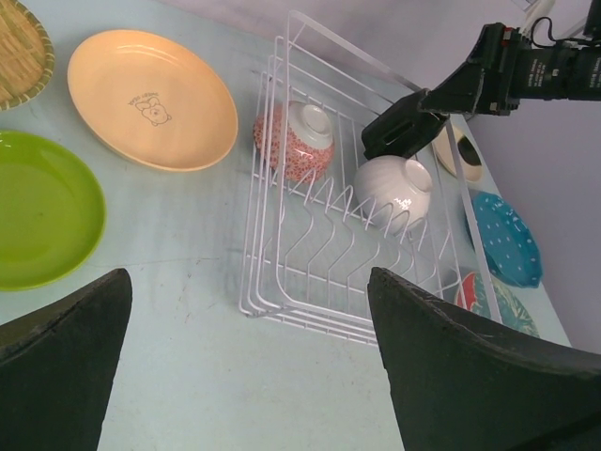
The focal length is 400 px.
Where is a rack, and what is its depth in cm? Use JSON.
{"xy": [316, 246], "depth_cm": 52.4}
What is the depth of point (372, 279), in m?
0.145
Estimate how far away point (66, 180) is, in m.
0.384
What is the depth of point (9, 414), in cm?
7.5
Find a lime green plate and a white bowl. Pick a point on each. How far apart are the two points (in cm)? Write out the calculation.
Lime green plate: pixel (4, 201), depth ≈ 35.0 cm
White bowl: pixel (393, 183), depth ≈ 53.5 cm
Gap in the image plane ≈ 40.6 cm
Depth gap = 53.5 − 35.0 = 18.5 cm
Straight-line distance = √(gap in the image plane² + depth gap²) = √(40.6² + 18.5²) = 44.6 cm
